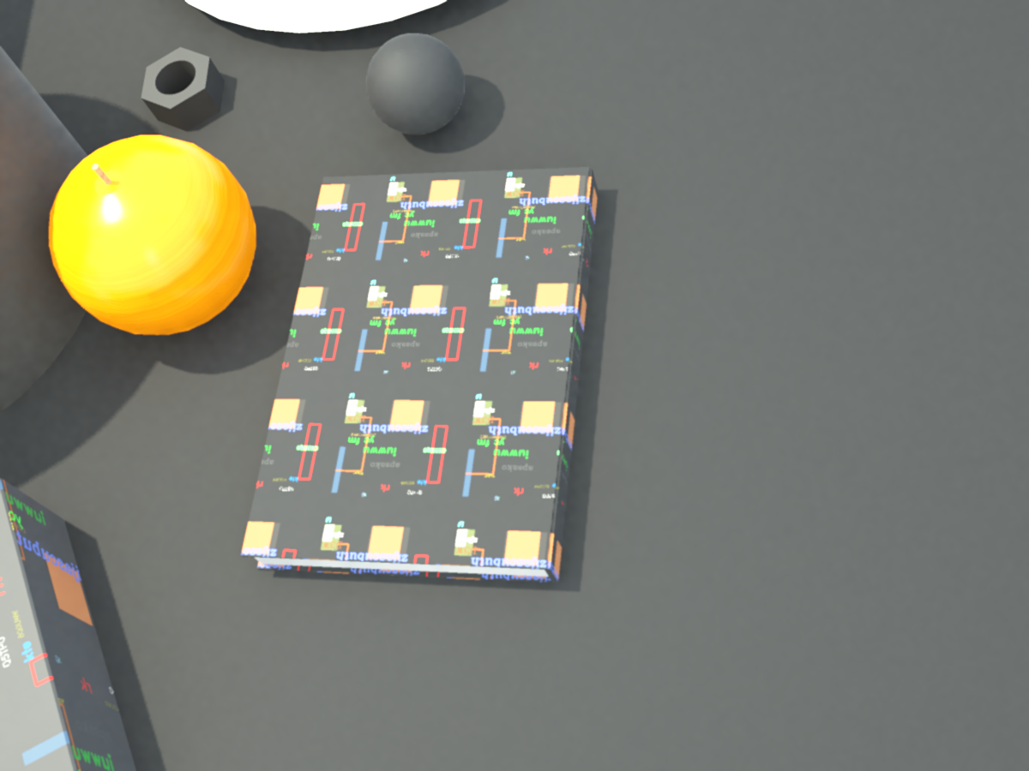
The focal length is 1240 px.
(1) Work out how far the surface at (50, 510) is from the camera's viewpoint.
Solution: The camera is 0.505 m from the surface at (50, 510).
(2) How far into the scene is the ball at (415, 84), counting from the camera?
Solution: Maybe 0.515 m.
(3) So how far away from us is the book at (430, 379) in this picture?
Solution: Looks like 0.474 m.
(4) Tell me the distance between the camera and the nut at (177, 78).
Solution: 0.591 m.
